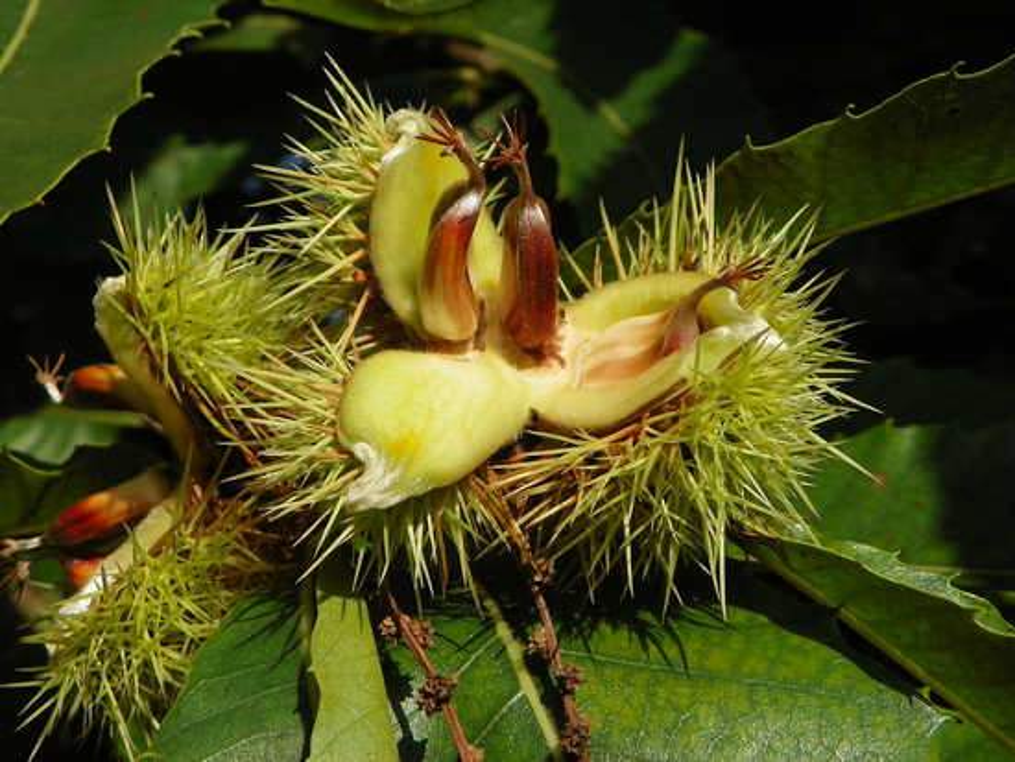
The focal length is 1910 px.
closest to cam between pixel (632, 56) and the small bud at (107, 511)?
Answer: The small bud at (107, 511)
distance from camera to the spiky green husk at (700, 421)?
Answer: 21.5 cm
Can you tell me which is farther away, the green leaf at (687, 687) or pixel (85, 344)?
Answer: Pixel (85, 344)
